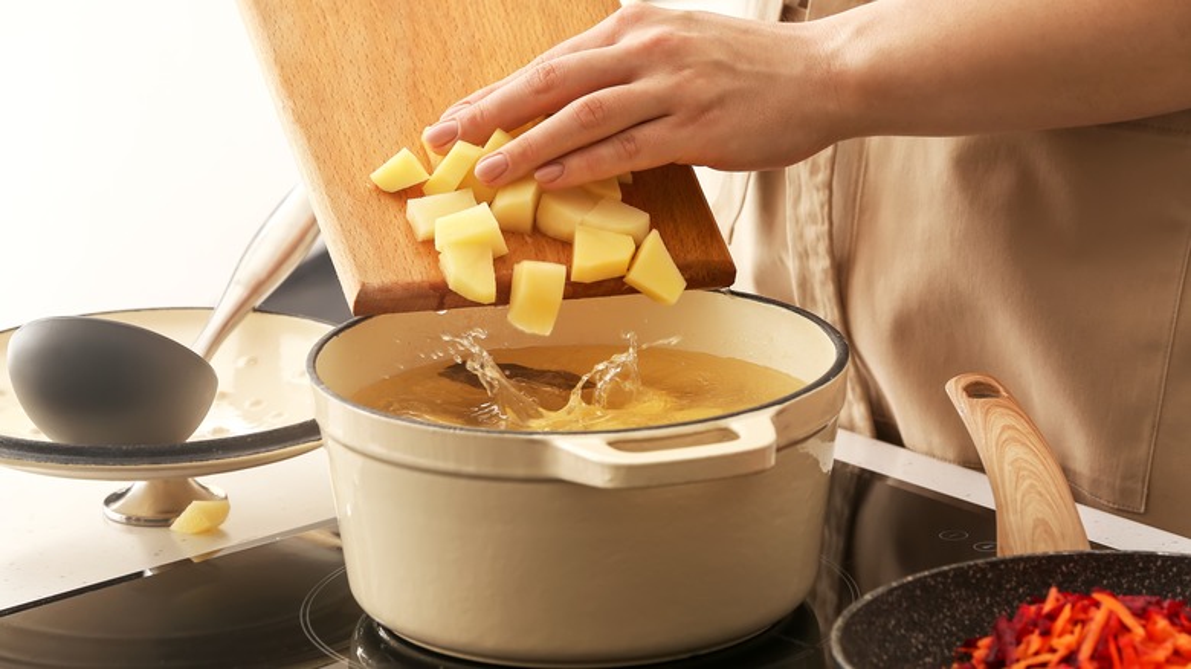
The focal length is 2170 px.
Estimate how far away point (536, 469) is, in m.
0.868
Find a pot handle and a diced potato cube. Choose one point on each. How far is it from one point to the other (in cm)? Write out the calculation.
Pot handle: at (664, 454), depth ~ 85.7 cm
Diced potato cube: at (536, 295), depth ~ 100.5 cm
Offset in the image plane ~ 8.5 cm
Depth offset = 100.5 - 85.7 = 14.8 cm
Distance = sqrt(offset in the image plane**2 + depth offset**2) = sqrt(8.5**2 + 14.8**2) = 17.1 cm
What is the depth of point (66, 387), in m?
1.090
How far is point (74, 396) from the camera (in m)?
1.091
